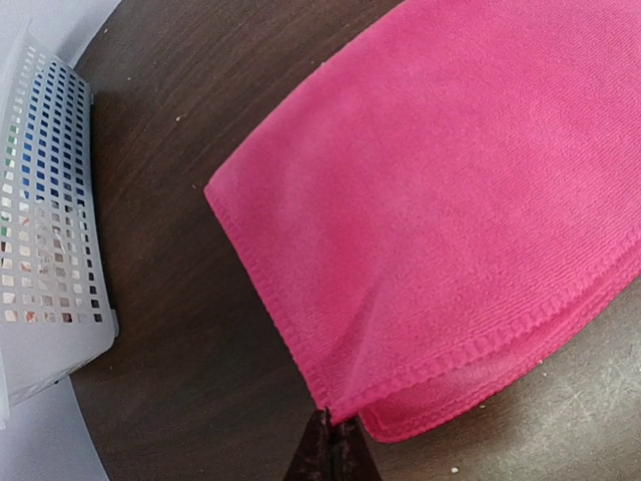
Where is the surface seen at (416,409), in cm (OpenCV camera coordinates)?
(3.5, 6.3, 12.2)

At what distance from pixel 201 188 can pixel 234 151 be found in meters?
0.03

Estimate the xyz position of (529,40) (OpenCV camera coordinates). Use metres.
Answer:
(0.084, -0.088, 0.106)

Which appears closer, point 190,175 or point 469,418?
point 469,418

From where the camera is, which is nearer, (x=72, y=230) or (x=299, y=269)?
(x=299, y=269)

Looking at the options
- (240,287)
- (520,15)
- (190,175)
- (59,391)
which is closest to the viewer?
(520,15)

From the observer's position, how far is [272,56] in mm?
167

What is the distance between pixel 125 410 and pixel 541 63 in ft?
1.11

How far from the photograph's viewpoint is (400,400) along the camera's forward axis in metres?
0.12

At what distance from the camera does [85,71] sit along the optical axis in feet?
0.99

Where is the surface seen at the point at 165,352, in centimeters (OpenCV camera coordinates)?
(-10.4, 6.4, 19.1)

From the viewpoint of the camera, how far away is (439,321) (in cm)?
11.7

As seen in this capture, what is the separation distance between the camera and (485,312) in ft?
0.36

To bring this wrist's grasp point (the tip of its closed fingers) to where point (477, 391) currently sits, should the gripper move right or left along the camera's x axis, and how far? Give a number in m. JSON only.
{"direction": "right", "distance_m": 0.056}

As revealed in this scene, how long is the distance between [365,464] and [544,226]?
0.10 metres

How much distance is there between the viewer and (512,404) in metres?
0.11

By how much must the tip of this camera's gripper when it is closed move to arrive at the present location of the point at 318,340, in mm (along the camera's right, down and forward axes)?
(-5, -14, 49)

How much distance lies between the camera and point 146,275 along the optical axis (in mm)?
202

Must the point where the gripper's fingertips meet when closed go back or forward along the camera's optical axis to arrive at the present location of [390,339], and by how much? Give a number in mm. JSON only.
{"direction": "forward", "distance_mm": 32}

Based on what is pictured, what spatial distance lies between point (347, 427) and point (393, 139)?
10.6cm

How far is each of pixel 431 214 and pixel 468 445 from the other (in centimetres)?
9.5

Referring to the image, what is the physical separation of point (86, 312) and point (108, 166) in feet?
0.41

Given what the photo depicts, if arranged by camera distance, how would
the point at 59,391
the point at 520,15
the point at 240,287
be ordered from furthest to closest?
1. the point at 59,391
2. the point at 240,287
3. the point at 520,15

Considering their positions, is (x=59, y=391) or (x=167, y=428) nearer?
(x=167, y=428)

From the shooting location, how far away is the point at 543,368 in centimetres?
10.5

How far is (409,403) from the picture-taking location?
0.12 meters

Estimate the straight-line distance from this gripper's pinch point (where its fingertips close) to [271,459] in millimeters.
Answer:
89
